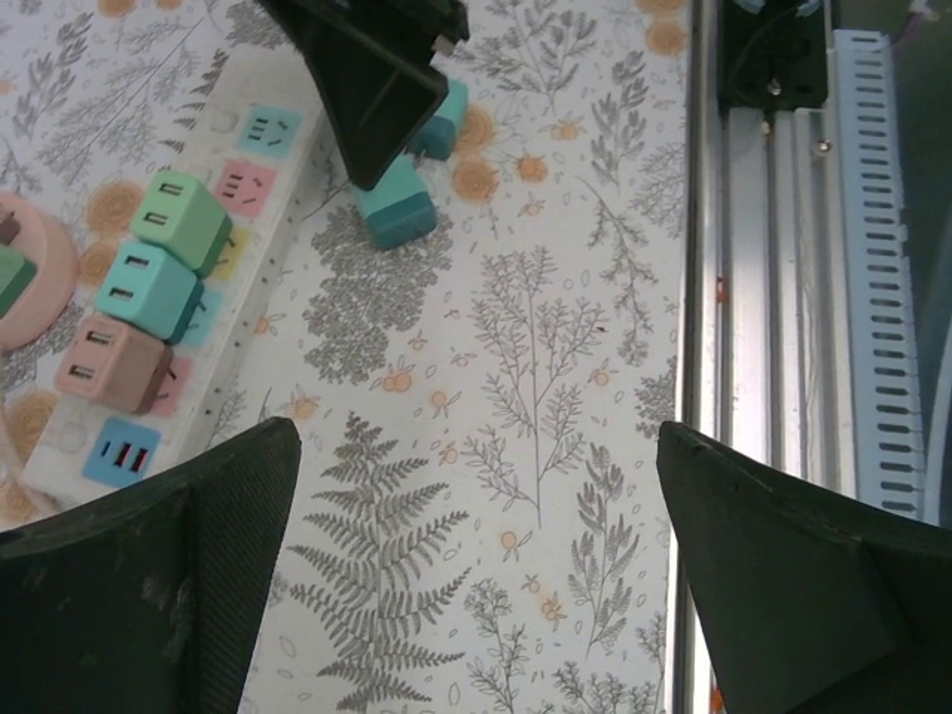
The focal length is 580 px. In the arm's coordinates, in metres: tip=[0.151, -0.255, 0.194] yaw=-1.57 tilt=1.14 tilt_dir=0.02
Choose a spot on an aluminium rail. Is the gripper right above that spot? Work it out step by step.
Aluminium rail: pixel (774, 298)
Where the gripper would land: (494, 480)
Gap right in the picture ≈ 0.173 m
Gap up in the picture ≈ 0.111 m
Picture right, in the arm's axes = (cos(yaw), sin(yaw)) = (cos(-1.57), sin(-1.57)) = (0.001, -1.000)
Picture up, in the arm's axes = (-sin(yaw), cos(yaw)) = (1.000, 0.001)
Move = gap right × picture right + gap up × picture up = 0.173 × (0.001, -1.000) + 0.111 × (1.000, 0.001) = (0.111, -0.173) m
Goal = tip + move = (0.151, -0.255) + (0.111, -0.173) = (0.262, -0.428) m
Distance to move = √(0.111² + (-0.173)²) = 0.206 m
Lined up (within 0.02 m)? 0.206 ≥ 0.02, so no
